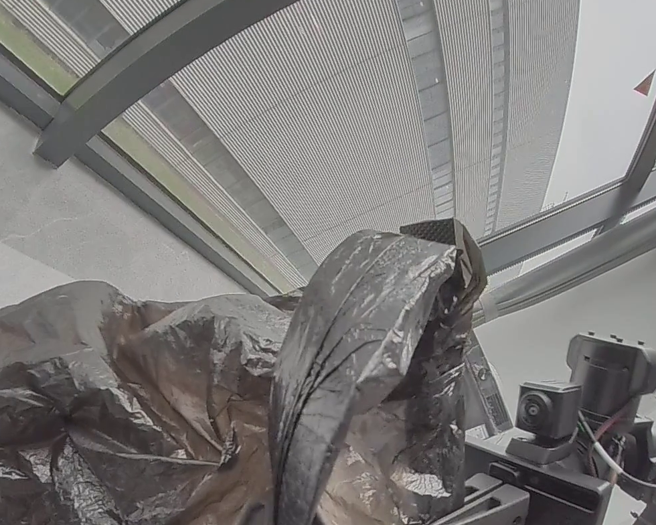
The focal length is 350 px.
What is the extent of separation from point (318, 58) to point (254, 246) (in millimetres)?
690

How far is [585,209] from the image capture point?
153.4 centimetres

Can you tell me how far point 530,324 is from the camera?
1.770m

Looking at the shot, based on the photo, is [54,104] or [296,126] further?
[296,126]

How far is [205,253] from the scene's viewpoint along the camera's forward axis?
1077 millimetres

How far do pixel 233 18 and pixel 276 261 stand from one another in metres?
0.932

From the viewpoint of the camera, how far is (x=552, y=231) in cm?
156.4

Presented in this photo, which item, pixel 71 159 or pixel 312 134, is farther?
pixel 312 134

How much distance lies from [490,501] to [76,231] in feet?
2.476

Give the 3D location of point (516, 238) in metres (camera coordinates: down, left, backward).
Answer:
(-0.134, -0.905, -1.599)

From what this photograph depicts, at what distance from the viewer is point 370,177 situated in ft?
3.690

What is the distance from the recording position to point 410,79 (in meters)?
0.858

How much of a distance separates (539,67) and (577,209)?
0.927 meters

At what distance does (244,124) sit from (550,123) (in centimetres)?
103.7

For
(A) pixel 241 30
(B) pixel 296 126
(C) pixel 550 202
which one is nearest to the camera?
(A) pixel 241 30

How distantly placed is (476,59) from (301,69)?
0.466 m

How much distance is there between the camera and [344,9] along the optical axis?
668 mm

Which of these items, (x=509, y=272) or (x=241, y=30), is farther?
(x=509, y=272)

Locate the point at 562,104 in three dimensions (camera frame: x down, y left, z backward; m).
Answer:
(-0.549, -0.795, -1.036)

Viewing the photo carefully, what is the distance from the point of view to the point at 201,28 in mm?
518

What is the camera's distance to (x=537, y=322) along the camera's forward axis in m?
1.765

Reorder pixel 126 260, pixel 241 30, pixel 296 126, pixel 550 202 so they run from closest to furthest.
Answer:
pixel 241 30
pixel 126 260
pixel 296 126
pixel 550 202

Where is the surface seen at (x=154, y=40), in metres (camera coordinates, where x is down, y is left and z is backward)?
(-0.406, 0.291, -0.521)
